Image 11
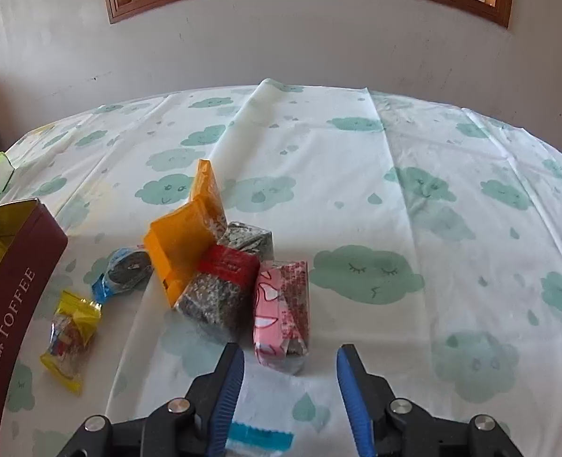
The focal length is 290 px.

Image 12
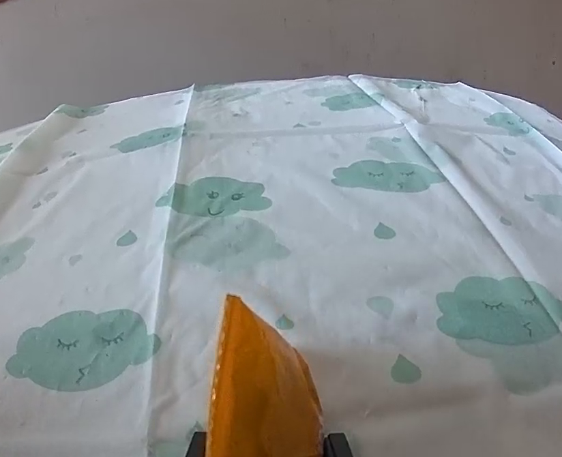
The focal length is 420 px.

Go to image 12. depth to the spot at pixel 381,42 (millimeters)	1015
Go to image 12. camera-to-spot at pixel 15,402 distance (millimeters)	133
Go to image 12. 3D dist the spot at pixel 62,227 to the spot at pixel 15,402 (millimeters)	124
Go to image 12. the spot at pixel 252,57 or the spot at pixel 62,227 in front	spot at pixel 62,227
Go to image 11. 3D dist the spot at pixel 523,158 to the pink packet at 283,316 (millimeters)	408
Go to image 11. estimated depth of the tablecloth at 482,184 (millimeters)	241
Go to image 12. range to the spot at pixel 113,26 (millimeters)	940
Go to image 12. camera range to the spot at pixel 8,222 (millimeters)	247
